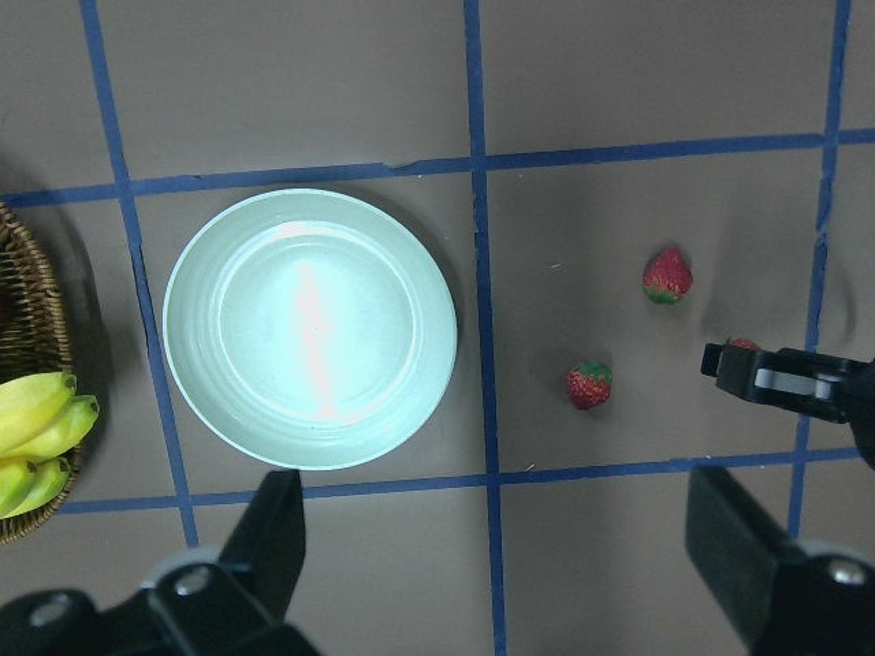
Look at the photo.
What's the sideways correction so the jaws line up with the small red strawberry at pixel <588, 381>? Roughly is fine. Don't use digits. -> right by eight centimetres
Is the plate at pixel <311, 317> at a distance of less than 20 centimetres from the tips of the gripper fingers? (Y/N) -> N
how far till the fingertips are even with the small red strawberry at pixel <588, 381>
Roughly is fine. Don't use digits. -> twenty-eight centimetres
